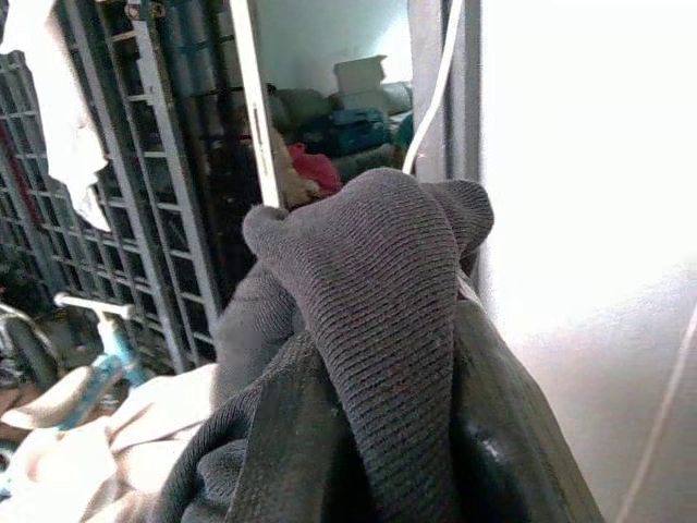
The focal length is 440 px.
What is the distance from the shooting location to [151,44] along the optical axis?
2.941 feet

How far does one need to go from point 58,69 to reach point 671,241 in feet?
3.862

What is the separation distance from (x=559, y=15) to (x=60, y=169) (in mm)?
1121

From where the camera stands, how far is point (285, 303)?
0.094 meters

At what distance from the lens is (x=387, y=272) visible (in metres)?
0.065

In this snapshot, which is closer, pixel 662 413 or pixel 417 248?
pixel 417 248

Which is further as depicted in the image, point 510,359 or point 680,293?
point 680,293

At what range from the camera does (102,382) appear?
1.108 m

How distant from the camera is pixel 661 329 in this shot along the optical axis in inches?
21.36

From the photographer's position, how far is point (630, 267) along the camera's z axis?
0.549 meters

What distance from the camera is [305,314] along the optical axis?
67mm

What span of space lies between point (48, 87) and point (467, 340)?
1.220 m

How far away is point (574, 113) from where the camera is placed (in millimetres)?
536

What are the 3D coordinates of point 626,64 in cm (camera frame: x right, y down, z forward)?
(30.7, -21.3, 48.6)

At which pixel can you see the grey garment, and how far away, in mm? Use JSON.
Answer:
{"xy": [370, 327], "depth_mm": 61}

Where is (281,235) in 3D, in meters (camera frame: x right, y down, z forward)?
(-0.012, -0.004, 0.080)

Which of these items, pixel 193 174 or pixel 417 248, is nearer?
pixel 417 248

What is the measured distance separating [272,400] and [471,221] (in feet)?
0.167
